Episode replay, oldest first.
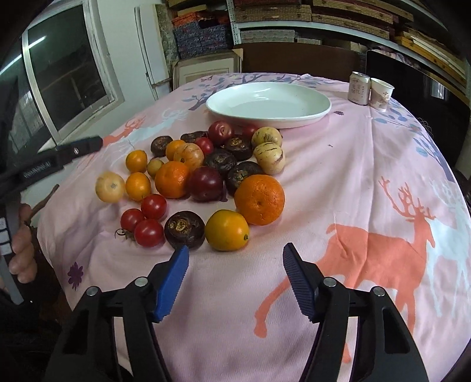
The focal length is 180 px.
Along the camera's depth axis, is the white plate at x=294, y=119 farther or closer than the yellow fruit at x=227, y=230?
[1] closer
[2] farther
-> 2
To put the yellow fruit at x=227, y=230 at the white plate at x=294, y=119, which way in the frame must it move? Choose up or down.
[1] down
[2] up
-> 2
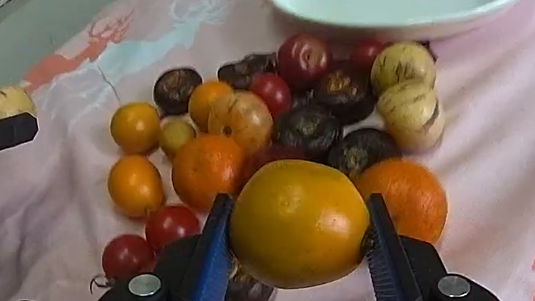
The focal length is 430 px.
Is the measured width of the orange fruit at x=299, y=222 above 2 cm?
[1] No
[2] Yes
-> 2
